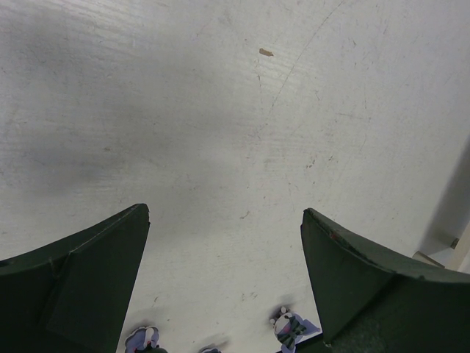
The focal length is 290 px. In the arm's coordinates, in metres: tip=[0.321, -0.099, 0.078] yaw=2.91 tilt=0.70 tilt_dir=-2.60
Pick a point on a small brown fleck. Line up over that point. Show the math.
Small brown fleck: at (263, 51)
Going straight down, the gripper lands at: (177, 170)
Error right in the picture ≈ 0.067 m
Error up in the picture ≈ 0.076 m
Picture right, in the arm's axes = (cos(yaw), sin(yaw)) = (cos(2.91), sin(2.91)) = (-0.973, 0.230)
Picture up, in the arm's axes = (-sin(yaw), cos(yaw)) = (-0.230, -0.973)
Move = error right × picture right + error up × picture up = 0.067 × (-0.973, 0.230) + 0.076 × (-0.230, -0.973) = (-0.083, -0.059) m
Goal = tip + move = (0.321, -0.099) + (-0.083, -0.059) = (0.238, -0.158) m
Distance to move = √((-0.083)² + (-0.059)²) = 0.102 m
Already lined up (within 0.02 m)? 0.102 ≥ 0.02, so no
